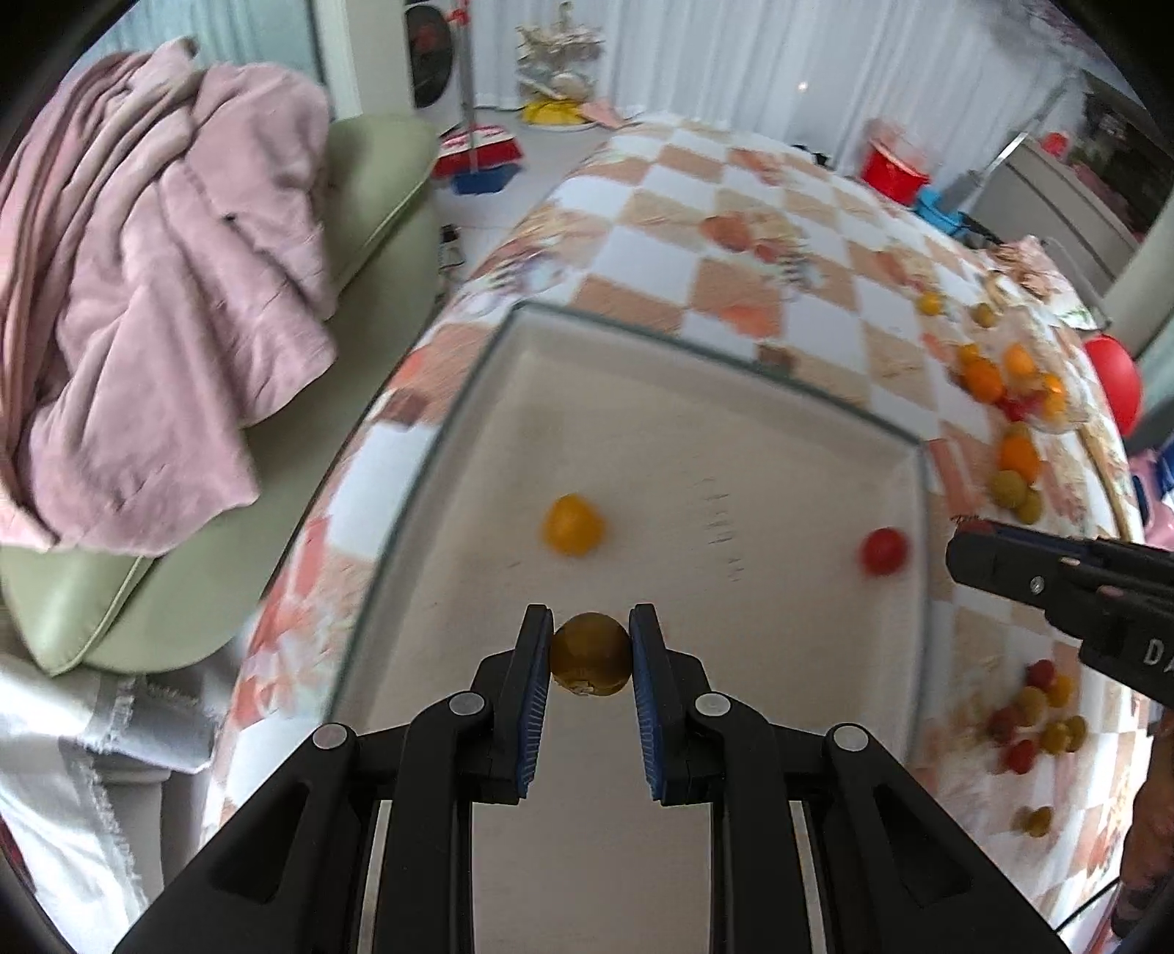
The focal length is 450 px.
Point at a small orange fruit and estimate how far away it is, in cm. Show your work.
Pixel: (573, 523)
Opposite edges: (548, 511), (599, 545)
Apparent size = sqrt((599 - 548)**2 + (545 - 511)**2) = 61 px
Physical size ~ 2.3 cm
Distance from the camera = focal length * physical size / apparent size = 450 * 2.3 / 61 = 17.0 cm
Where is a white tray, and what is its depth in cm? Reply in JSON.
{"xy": [705, 360], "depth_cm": 19.0}
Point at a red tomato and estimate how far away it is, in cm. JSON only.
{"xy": [883, 551], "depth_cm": 17.2}
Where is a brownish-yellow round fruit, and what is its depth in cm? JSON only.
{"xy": [591, 655], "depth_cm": 11.0}
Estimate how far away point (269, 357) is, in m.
0.346
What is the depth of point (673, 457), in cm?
20.0
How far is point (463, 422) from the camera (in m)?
0.176
